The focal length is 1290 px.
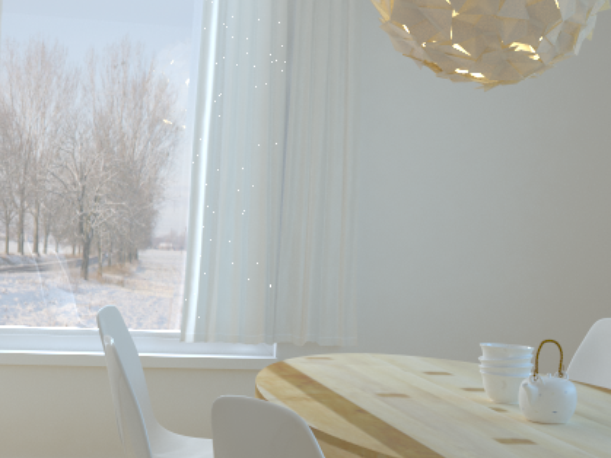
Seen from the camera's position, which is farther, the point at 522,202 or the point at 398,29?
the point at 522,202

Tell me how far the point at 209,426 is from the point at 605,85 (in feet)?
7.97

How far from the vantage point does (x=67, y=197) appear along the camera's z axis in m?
5.58

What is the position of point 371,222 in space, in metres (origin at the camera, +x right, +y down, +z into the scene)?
(0.29, -0.03, 5.83)

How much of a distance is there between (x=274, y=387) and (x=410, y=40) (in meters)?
1.04

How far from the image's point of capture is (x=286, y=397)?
3482 millimetres

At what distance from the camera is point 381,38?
19.1 ft

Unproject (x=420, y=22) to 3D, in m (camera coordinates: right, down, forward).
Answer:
(0.30, -0.53, 3.34)

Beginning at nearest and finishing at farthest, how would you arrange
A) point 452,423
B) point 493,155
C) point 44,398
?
point 452,423 → point 44,398 → point 493,155

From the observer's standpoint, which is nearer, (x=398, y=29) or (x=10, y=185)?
(x=398, y=29)

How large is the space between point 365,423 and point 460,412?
37 cm

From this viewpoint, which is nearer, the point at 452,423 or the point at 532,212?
the point at 452,423

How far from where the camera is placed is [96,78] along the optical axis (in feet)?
18.3

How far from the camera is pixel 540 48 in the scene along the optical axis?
3301mm

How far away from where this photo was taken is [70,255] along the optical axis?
5.59 meters

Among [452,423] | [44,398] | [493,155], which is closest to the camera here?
[452,423]

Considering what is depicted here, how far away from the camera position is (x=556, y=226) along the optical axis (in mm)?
6056

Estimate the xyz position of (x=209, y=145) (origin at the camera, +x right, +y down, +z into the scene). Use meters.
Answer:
(-0.42, -0.36, 5.55)

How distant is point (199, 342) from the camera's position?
5.55 meters

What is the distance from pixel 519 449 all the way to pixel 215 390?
2.90m

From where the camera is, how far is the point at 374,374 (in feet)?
13.3

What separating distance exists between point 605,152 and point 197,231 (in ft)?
6.51

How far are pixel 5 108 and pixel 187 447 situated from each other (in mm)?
2071
